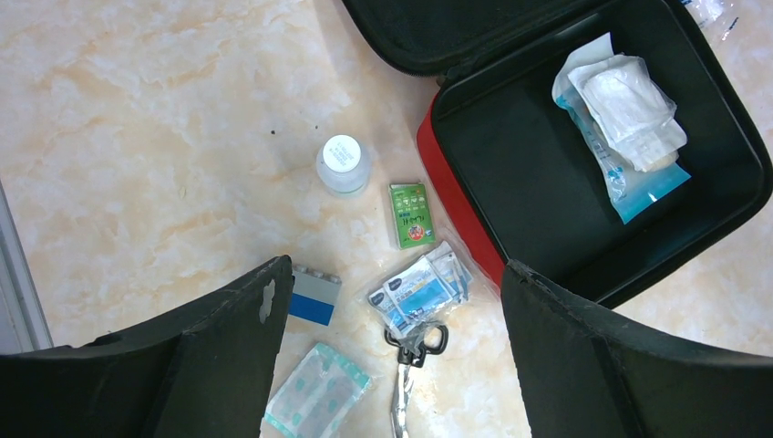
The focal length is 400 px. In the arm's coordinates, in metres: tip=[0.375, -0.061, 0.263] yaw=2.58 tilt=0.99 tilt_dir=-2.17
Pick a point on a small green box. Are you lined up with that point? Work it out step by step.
Small green box: pixel (414, 227)
Spot straight below the gripper: (378, 268)
Offset right in the picture ~ 0.035 m
Offset up in the picture ~ 0.038 m
Picture right, in the arm's axes = (cos(yaw), sin(yaw)) = (cos(2.58), sin(2.58)) = (-0.846, 0.533)
Picture up, in the arm's axes = (-sin(yaw), cos(yaw)) = (-0.533, -0.846)
Move = offset right * picture right + offset up * picture up = 0.035 * (-0.846, 0.533) + 0.038 * (-0.533, -0.846) = (-0.050, -0.013) m
Goal = tip + move = (0.375, -0.061) + (-0.050, -0.013) = (0.325, -0.074) m
Length of the move = sqrt((-0.050)**2 + (-0.013)**2) = 0.052 m
Lined up (within 0.02 m)? 0.052 >= 0.02, so no
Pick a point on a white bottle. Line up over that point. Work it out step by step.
White bottle: pixel (342, 157)
Spot straight below the gripper: (378, 268)
Offset right in the picture ~ -0.029 m
Offset up in the picture ~ 0.082 m
Picture right, in the arm's axes = (cos(yaw), sin(yaw)) = (cos(2.58), sin(2.58)) = (-0.846, 0.533)
Picture up, in the arm's axes = (-sin(yaw), cos(yaw)) = (-0.533, -0.846)
Move = offset right * picture right + offset up * picture up = -0.029 * (-0.846, 0.533) + 0.082 * (-0.533, -0.846) = (-0.019, -0.085) m
Goal = tip + move = (0.375, -0.061) + (-0.019, -0.085) = (0.356, -0.146) m
Length of the move = sqrt((-0.019)**2 + (-0.085)**2) = 0.087 m
Lined up before the move (within 0.02 m)? 0.087 >= 0.02, so no
